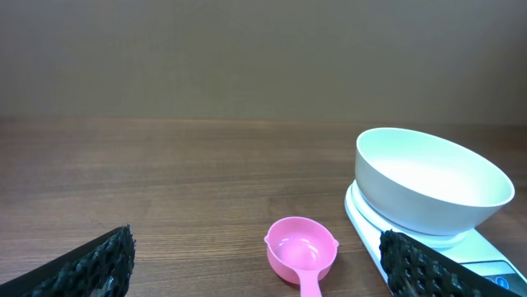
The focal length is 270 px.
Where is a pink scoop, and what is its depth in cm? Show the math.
Pixel: (302, 244)
Edges: (287, 280), (310, 219)
Apparent size = sqrt((310 - 287)^2 + (280 - 219)^2) = 65 px
Physical size: about 7.3 cm
Distance = focal length * physical size / apparent size = 270 * 7.3 / 65 = 30.3 cm
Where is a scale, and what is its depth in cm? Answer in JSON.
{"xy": [465, 247], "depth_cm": 30.8}
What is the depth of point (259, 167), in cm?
45.9
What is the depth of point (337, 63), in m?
0.60
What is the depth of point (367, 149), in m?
0.37
